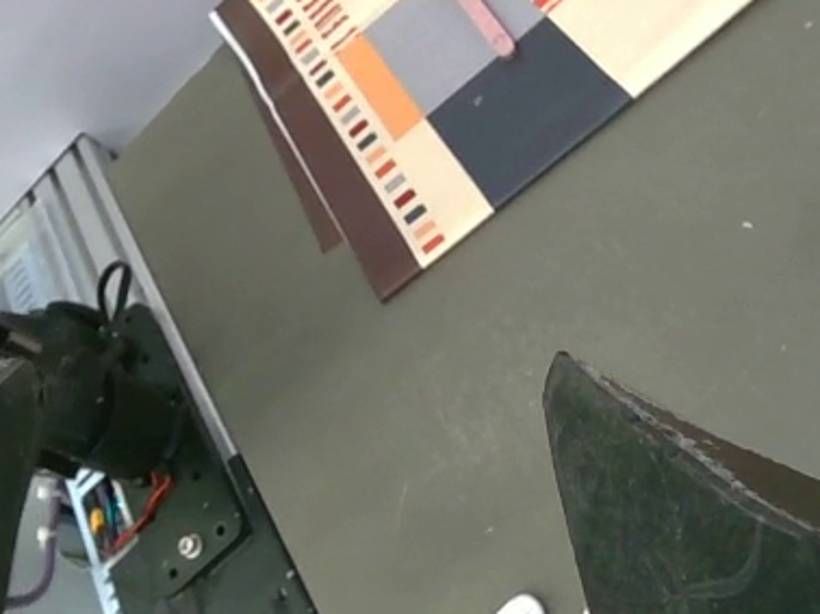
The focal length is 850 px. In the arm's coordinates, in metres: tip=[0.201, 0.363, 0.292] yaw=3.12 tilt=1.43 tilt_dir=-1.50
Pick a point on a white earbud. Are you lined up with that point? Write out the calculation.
White earbud: at (523, 612)
Where the gripper would land if it went straight down: (671, 589)
Offset right in the picture ≈ -0.062 m
Offset up in the picture ≈ -0.005 m
Picture right, in the arm's axes = (cos(yaw), sin(yaw)) = (cos(3.12), sin(3.12)) = (-1.000, 0.022)
Picture up, in the arm's axes = (-sin(yaw), cos(yaw)) = (-0.022, -1.000)
Move = offset right · picture right + offset up · picture up = -0.062 · (-1.000, 0.022) + (-0.005) · (-0.022, -1.000) = (0.062, 0.004) m
Goal = tip + move = (0.201, 0.363) + (0.062, 0.004) = (0.263, 0.367) m
Length of the move = √(0.062² + 0.004²) = 0.062 m
Lined up (within 0.02 m)? 0.062 ≥ 0.02, so no
